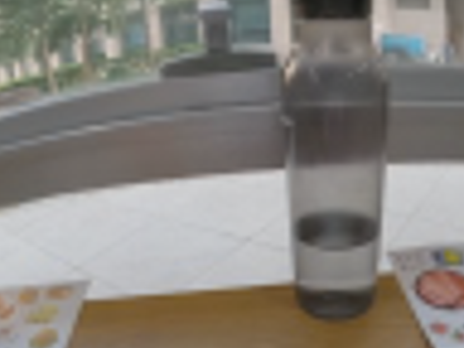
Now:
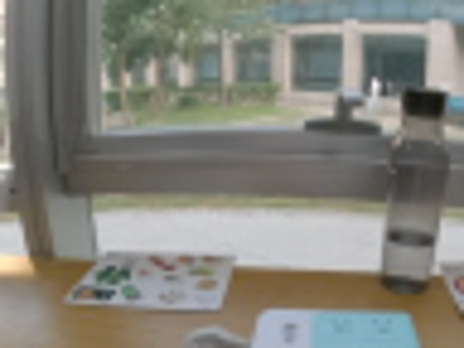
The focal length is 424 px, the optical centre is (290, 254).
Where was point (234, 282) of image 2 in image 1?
[79, 331]
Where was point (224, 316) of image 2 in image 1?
out of view
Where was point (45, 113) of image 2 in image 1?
out of view
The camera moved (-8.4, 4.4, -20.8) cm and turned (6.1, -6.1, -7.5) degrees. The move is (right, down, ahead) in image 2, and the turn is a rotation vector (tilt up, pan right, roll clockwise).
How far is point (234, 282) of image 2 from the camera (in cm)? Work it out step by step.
Match in image 1: (79, 331)
Lens distortion: too large to triangulate
Depth by eye ≈ 55.5 cm
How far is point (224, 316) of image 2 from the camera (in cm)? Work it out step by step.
Match in image 1: out of view, so can't triangulate
Depth by eye ≈ 48.1 cm
